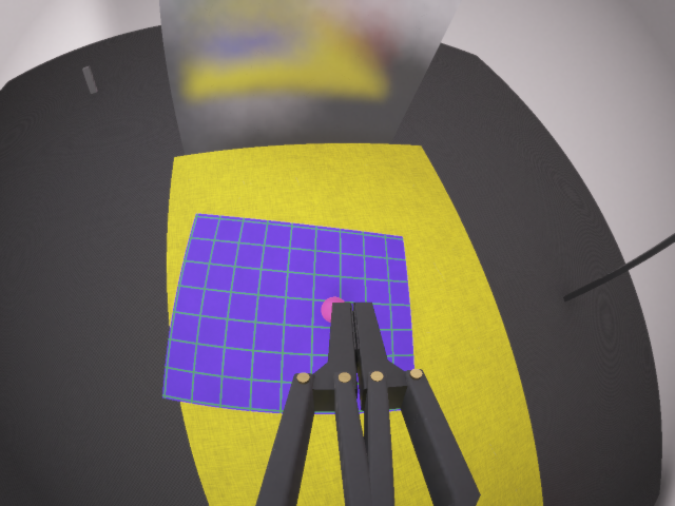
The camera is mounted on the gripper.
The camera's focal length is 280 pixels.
* **the ball at pixel (328, 307) depth estimate:** 39.8 centimeters
* **point (76, 275) depth estimate:** 107.7 centimeters
* **point (295, 10) depth estimate:** 39.7 centimeters
* **point (463, 377) depth estimate:** 42.9 centimeters
